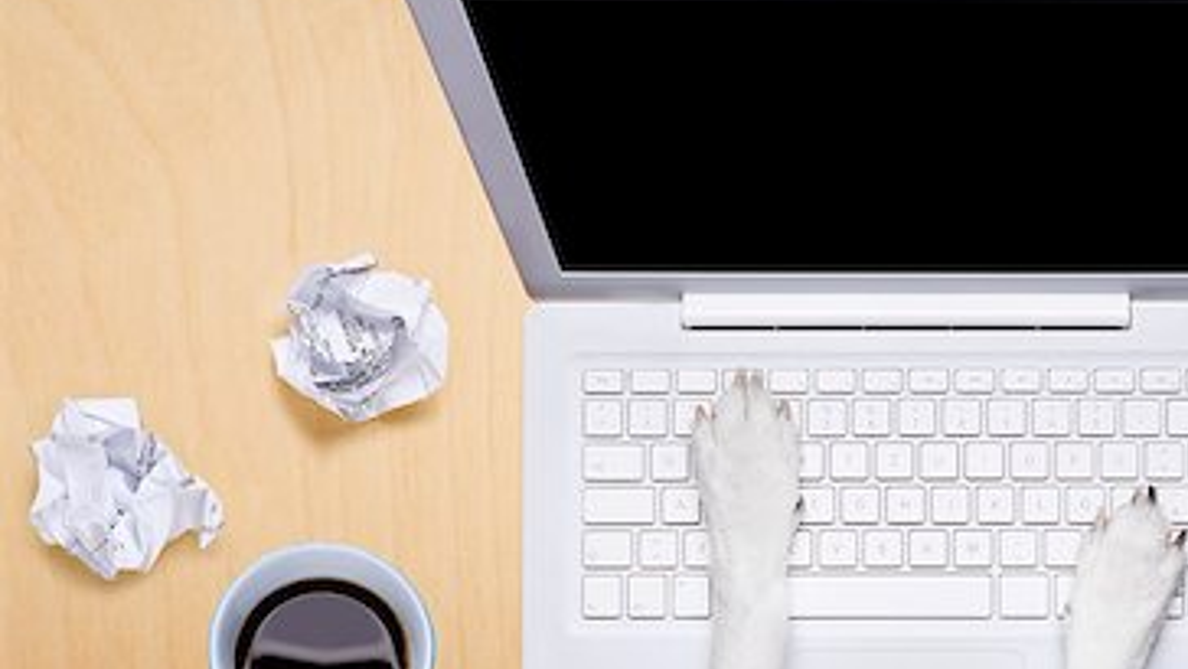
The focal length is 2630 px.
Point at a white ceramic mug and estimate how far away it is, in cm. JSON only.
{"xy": [223, 637], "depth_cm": 104.9}
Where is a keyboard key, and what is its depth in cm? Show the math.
Pixel: (889, 598)
Edge pixels: (791, 598), (987, 598)
Span in the image = 987 - 791 = 196 px
True span ~ 8.1 cm
Depth = focal length * true span / span in the image = 2630 * 8.1 / 196 = 108.7 cm
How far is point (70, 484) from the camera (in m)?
1.10
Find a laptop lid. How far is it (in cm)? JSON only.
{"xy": [895, 112], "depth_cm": 97.8}
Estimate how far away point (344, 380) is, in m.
1.10
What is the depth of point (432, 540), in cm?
110.7
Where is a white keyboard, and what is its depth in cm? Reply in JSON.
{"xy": [908, 484], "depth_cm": 109.1}
